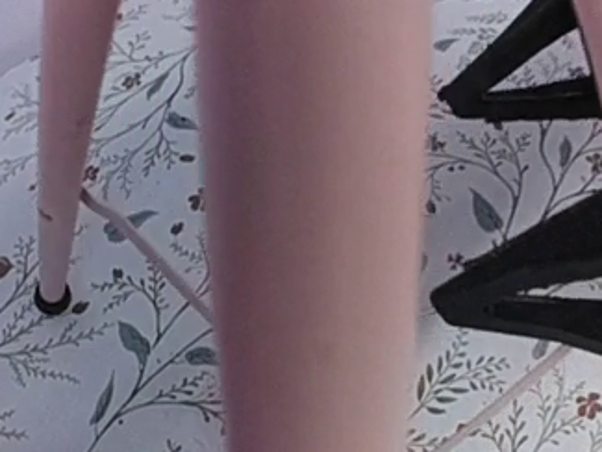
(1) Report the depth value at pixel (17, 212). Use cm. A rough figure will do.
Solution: 37 centimeters
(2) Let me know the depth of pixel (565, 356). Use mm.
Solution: 286 millimeters
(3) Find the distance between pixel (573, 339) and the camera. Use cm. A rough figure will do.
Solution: 16 centimeters
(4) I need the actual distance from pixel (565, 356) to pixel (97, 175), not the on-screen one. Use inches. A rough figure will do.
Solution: 11 inches
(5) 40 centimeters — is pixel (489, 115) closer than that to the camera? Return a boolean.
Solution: True
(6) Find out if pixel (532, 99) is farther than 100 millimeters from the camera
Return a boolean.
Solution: True
